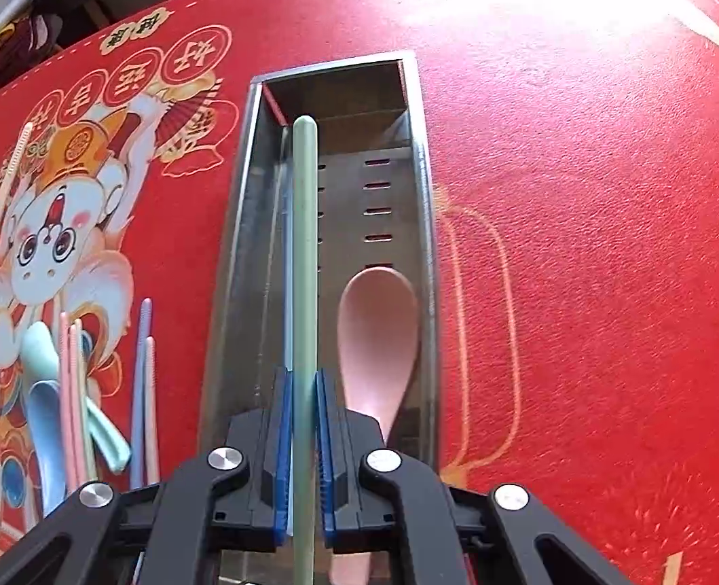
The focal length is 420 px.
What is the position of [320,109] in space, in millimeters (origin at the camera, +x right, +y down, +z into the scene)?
(-22, -112, 240)

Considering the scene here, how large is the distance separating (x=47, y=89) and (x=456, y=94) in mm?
478

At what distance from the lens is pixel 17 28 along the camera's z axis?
0.491m

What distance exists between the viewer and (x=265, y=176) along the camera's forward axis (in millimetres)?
217

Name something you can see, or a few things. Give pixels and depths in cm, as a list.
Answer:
- steel tray (237, 254): 18.5 cm
- green chopstick (305, 254): 12.5 cm
- pink spoon (377, 343): 18.3 cm

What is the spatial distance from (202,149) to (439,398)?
0.227 metres

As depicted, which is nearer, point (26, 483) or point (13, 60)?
point (26, 483)

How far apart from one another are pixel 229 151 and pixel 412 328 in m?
0.173

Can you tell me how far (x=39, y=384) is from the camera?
196 millimetres

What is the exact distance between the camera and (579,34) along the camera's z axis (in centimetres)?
24.1

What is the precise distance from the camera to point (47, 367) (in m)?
0.213

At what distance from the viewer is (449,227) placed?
0.213m

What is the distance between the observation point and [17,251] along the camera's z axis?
0.276 meters

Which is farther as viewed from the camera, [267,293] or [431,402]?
[267,293]

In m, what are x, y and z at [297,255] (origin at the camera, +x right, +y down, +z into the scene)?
(-0.019, -0.011, 0.126)

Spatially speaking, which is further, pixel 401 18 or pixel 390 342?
pixel 401 18

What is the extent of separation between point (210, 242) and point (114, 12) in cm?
114.6

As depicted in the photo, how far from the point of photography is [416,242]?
211mm
